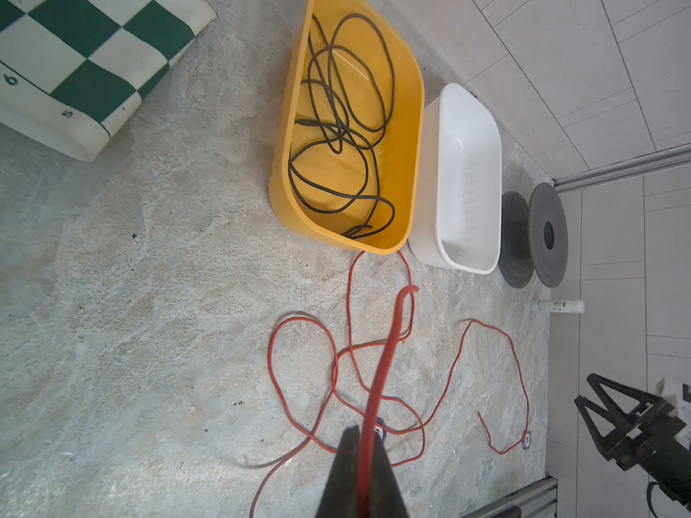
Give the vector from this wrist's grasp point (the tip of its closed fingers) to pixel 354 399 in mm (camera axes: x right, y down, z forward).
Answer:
(9, 106, 258)

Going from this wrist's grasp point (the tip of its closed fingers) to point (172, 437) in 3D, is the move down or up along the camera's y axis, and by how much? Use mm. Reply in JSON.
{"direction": "down", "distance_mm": 84}

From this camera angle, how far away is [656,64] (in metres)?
0.49

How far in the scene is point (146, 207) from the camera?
24.6cm

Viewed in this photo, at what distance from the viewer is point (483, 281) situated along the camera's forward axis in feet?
1.78

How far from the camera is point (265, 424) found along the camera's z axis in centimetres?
28.5

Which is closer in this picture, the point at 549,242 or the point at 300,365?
the point at 300,365

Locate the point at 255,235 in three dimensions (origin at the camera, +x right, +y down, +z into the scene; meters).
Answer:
(-0.090, -0.021, 0.296)

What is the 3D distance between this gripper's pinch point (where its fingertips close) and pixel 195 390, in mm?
217

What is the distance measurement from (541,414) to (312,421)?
0.64 m

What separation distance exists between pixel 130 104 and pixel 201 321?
0.539 feet

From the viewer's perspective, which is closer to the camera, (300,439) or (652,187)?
(300,439)

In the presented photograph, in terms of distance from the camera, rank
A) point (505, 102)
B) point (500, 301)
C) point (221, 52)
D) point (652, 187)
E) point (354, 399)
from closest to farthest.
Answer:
point (221, 52) → point (354, 399) → point (500, 301) → point (505, 102) → point (652, 187)

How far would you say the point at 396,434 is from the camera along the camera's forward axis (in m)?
0.38

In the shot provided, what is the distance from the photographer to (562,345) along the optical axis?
73.9 centimetres

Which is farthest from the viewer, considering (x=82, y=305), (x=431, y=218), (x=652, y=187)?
(x=652, y=187)

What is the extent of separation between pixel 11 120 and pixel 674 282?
3.389 feet

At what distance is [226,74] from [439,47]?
0.41m

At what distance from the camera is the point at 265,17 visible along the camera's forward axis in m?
0.32

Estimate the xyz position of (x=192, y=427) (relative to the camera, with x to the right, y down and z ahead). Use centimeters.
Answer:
(-13.3, 13.8, 24.9)

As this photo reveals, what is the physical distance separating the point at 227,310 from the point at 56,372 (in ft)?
0.39

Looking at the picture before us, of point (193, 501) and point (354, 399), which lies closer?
point (193, 501)

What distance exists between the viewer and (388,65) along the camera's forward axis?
1.237 ft

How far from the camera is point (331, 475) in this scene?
69mm

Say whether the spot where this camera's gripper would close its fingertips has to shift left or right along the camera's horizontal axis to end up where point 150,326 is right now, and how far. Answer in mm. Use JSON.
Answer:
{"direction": "left", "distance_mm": 161}

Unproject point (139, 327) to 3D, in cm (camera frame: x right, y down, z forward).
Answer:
(-16.5, 5.2, 23.5)

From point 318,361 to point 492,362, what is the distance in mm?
390
